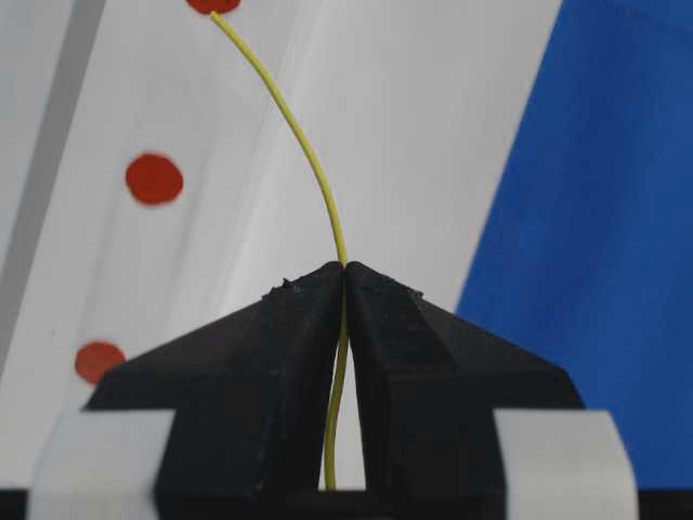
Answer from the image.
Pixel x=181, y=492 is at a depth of 2.5 inches.
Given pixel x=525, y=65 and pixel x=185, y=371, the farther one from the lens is pixel x=525, y=65.
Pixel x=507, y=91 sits 9.4 inches from the camera.
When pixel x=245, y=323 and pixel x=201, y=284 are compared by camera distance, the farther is pixel x=201, y=284.
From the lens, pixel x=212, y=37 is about 7.8 inches away.
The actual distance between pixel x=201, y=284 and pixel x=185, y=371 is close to 5.4 inches.
